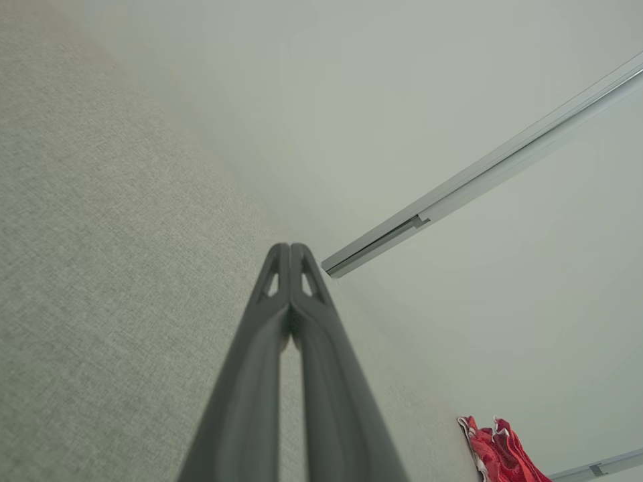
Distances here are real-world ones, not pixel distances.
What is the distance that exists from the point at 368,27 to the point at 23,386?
2.201 feet

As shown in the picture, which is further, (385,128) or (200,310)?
(385,128)

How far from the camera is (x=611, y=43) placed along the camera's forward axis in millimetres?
567

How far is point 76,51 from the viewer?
1.017 ft

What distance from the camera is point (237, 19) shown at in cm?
58.6

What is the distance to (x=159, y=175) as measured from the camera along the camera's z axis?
0.292 meters

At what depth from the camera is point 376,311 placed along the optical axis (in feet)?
2.895

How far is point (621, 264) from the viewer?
75.8cm

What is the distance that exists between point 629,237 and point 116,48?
1.147 m

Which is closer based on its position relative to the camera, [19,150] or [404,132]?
[19,150]

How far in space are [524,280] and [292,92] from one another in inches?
26.65

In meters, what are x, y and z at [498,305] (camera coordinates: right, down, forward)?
(0.435, 0.159, 0.842)

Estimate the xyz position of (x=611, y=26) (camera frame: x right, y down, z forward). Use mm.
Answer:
(492, -365, 555)

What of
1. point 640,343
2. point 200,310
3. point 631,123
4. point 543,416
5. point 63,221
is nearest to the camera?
point 63,221

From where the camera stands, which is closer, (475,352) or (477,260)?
(477,260)

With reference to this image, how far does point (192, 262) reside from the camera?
25.9 cm

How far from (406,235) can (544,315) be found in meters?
0.410

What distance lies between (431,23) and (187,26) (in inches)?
17.77

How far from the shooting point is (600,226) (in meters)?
0.722

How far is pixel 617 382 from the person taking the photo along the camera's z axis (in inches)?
36.32

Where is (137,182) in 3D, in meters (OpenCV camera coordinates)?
(-0.153, -0.049, 0.261)

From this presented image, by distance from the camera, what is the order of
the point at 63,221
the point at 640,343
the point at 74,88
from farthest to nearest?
the point at 640,343 → the point at 74,88 → the point at 63,221

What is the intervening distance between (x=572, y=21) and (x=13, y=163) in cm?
79.0
